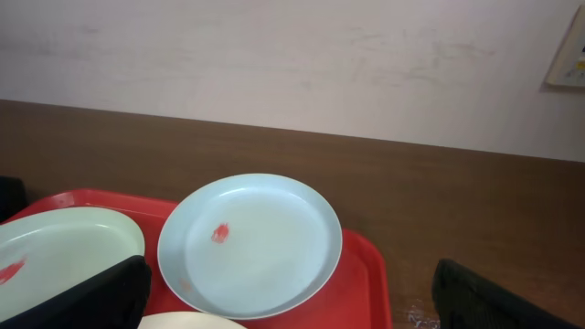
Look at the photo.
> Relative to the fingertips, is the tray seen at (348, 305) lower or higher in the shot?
The tray seen at (348, 305) is lower in the shot.
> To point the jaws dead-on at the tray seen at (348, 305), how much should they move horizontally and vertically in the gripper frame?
It's 0.054 m right and 0.163 m down in the gripper's frame.
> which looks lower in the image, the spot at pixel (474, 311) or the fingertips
The spot at pixel (474, 311) is lower in the image.
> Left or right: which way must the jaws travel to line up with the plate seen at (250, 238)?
Hmm, left.
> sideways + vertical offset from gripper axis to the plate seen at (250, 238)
Move 0.044 m left and 0.142 m down.
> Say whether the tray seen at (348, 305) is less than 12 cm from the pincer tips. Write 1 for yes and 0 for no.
0
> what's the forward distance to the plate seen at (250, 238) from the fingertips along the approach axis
Close to 0.193 m.
